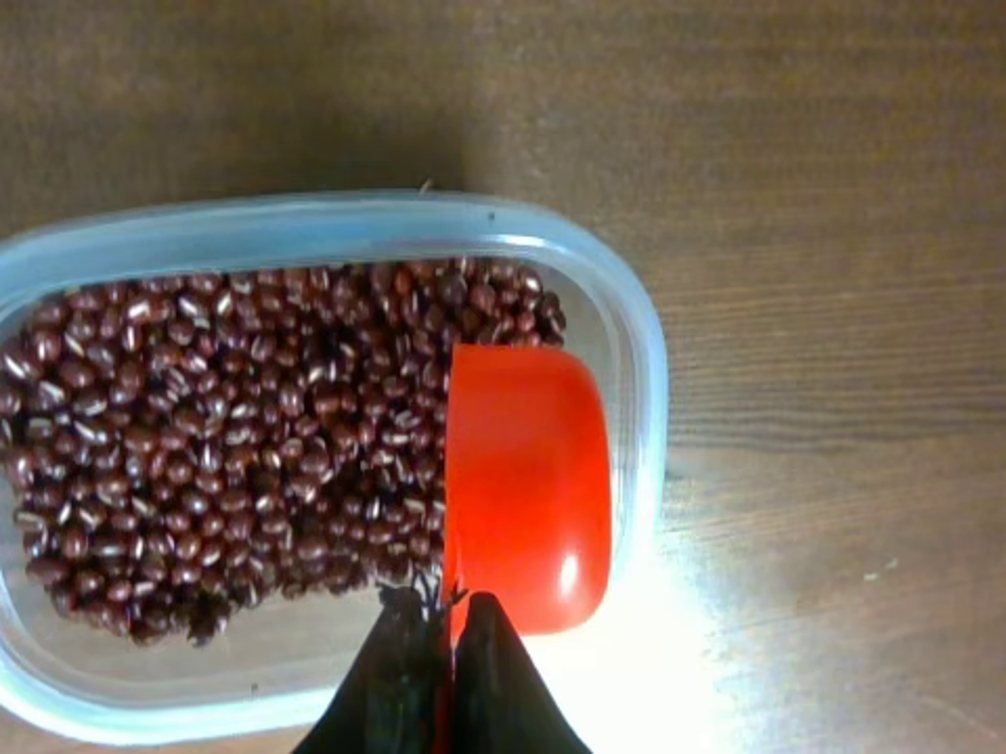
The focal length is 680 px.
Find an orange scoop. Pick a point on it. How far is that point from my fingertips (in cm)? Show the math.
Where the fingertips would meet: at (453, 624), depth ≈ 9.5 cm
Orange scoop: at (529, 451), depth ≈ 11.6 cm
Ahead = object depth - fingertip depth = 11.6 - 9.5 = 2.1 cm
Right of the fingertips ≈ 1.3 cm
Down from the fingertips ≈ -2.2 cm
Distance = √(ahead² + right² + down²) = √(2.1² + 1.3² + (-2.2)²) = 3.3 cm
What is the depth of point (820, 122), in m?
0.230
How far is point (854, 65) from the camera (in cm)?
22.7
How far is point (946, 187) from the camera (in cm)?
24.8
